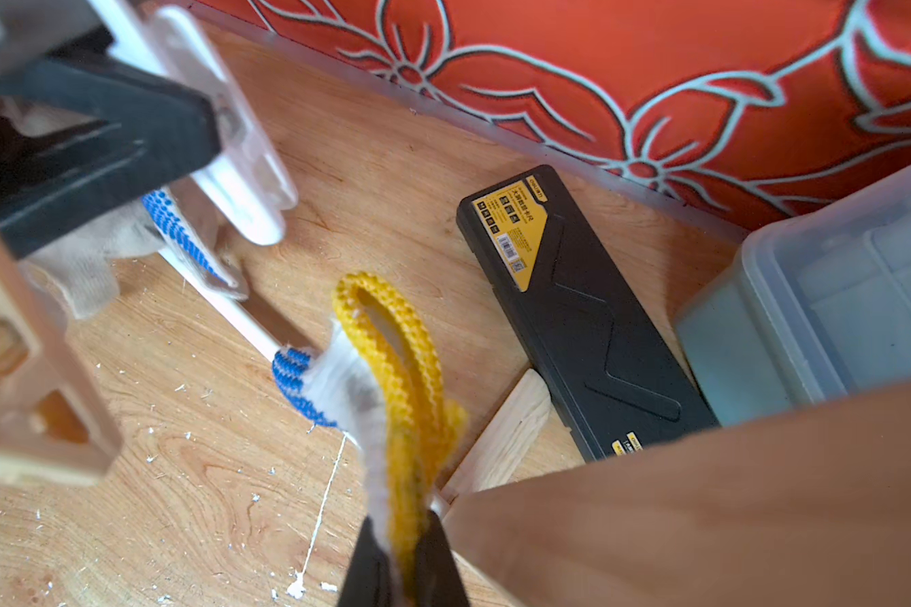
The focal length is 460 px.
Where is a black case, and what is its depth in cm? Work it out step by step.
Position in the image: (583, 315)
Opposite edges: (524, 350), (631, 289)
Apparent size = √((631 - 524)² + (350 - 289)²) = 123 px
Actual size ≈ 9.4 cm
Distance = focal length · actual size / apparent size = 460 · 9.4 / 123 = 35.2 cm
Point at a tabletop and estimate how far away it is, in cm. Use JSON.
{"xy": [117, 550], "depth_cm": 29.9}
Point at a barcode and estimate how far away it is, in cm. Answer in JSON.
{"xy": [505, 243], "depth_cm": 35.4}
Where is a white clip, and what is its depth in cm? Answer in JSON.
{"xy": [222, 111], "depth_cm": 10.9}
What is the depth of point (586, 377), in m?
0.32
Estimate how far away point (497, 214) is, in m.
0.36
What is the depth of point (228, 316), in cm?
34.3
